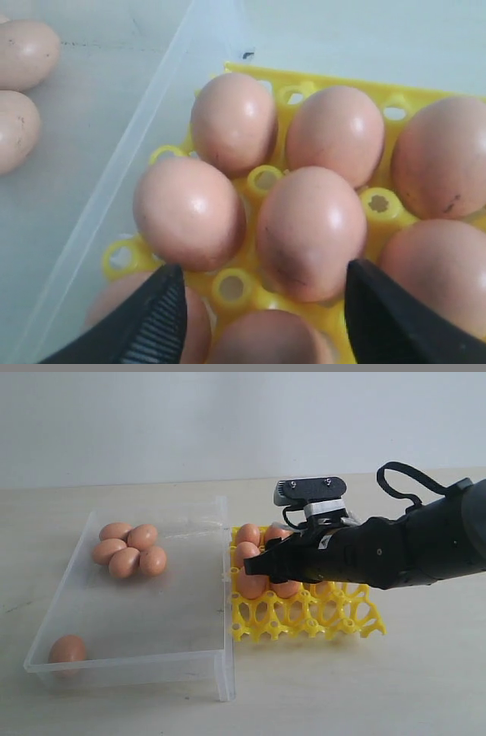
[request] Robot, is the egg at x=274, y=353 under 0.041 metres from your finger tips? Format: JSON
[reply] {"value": true}
